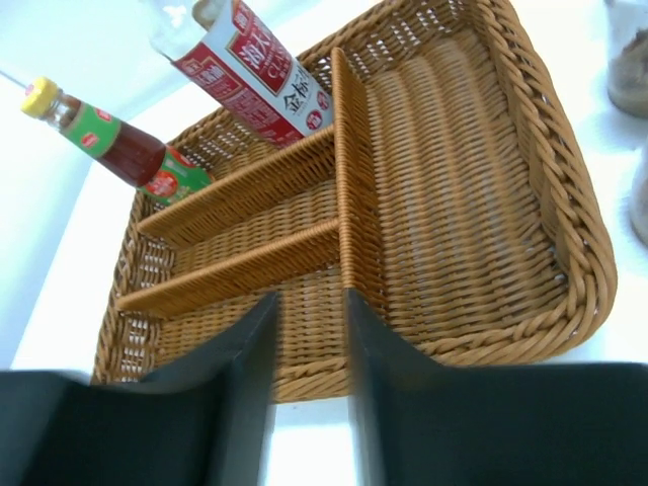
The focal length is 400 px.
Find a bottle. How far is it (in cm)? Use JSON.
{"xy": [143, 161], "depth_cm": 36.1}
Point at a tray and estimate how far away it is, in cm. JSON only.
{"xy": [443, 201], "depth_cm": 27.6}
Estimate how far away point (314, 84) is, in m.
0.310
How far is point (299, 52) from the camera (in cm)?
48.6
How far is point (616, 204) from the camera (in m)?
0.222
